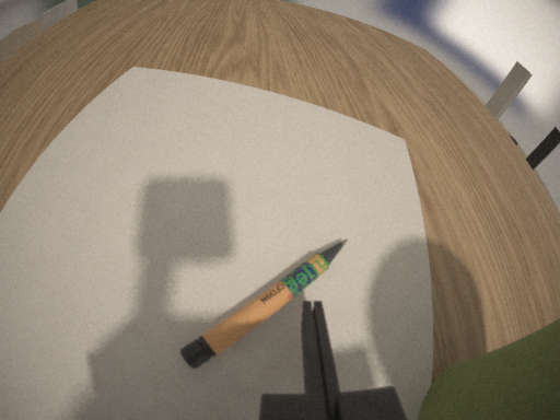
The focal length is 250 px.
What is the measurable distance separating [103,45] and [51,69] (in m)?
0.069

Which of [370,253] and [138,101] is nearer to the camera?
[370,253]

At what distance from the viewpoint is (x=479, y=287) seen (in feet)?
0.422

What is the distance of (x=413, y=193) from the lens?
6.26 inches

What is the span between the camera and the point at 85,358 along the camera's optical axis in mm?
66

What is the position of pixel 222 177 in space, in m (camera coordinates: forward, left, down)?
(0.129, 0.030, -0.017)

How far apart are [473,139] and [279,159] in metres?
0.293

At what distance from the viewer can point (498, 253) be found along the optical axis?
15.2 cm

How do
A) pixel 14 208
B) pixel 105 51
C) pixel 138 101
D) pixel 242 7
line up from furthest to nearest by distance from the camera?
pixel 242 7
pixel 105 51
pixel 138 101
pixel 14 208

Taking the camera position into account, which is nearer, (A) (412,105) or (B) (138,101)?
(B) (138,101)

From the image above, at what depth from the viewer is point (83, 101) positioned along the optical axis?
5.56 inches

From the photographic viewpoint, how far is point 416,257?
0.129m

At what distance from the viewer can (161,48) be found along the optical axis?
204 millimetres

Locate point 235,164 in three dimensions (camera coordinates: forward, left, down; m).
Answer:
(0.136, 0.024, -0.025)

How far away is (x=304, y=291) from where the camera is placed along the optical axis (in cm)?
10.5

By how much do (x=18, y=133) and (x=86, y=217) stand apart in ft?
0.410

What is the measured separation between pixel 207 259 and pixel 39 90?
0.242m
